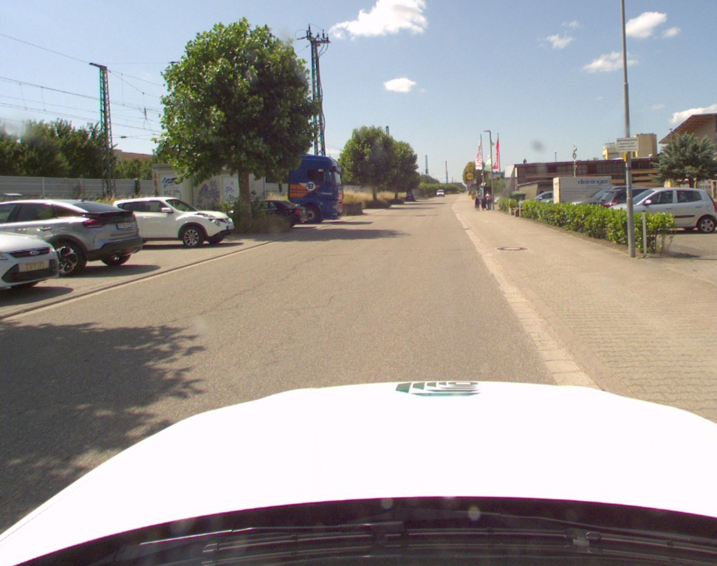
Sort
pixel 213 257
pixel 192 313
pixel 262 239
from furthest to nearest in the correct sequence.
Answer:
1. pixel 262 239
2. pixel 213 257
3. pixel 192 313

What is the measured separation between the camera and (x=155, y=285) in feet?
31.6

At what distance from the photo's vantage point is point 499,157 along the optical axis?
5539 cm

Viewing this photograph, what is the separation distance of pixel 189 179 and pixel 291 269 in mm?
16366

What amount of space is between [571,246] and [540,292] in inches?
254

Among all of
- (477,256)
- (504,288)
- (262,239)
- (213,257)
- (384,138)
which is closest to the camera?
(504,288)

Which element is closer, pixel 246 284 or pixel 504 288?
pixel 504 288

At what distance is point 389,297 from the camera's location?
304 inches

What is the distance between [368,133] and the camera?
53.5 meters

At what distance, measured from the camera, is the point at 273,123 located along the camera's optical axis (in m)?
19.5

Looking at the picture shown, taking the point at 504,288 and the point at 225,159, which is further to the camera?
the point at 225,159

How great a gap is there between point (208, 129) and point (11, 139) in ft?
99.4

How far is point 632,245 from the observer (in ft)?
33.9

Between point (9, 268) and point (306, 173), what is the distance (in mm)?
20185

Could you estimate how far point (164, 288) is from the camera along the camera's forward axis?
30.8ft

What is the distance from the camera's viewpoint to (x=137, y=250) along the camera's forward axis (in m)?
12.0

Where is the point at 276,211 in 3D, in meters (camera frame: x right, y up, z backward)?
(-3.74, 3.38, -24.23)

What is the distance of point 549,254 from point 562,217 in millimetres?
8072

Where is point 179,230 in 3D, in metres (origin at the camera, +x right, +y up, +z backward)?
(-5.32, 1.66, -16.26)

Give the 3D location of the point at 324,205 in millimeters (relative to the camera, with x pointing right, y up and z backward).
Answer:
(-1756, 4239, -27746)

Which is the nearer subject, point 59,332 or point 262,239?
point 59,332

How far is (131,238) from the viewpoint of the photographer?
11.7m

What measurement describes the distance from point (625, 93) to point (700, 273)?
424cm
